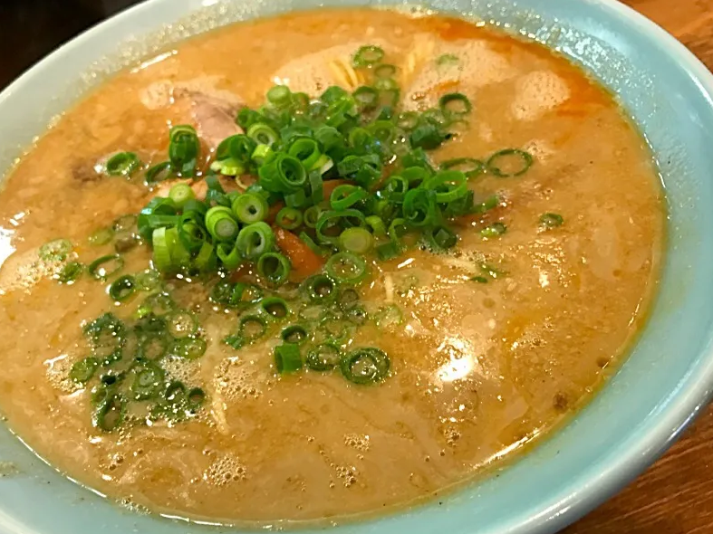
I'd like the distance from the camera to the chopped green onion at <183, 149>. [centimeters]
32.0
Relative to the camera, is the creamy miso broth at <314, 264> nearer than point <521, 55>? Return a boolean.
true
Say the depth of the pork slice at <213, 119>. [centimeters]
33.0
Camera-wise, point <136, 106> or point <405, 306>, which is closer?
point <405, 306>
